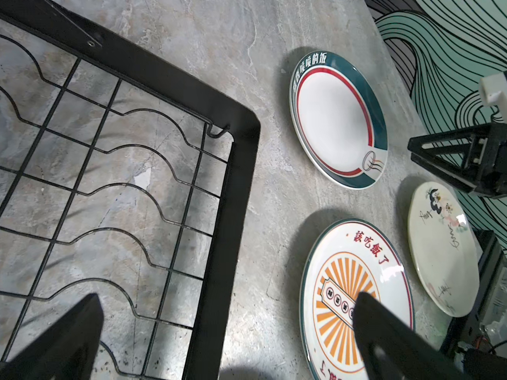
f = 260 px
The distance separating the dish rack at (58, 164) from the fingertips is 7 inches.
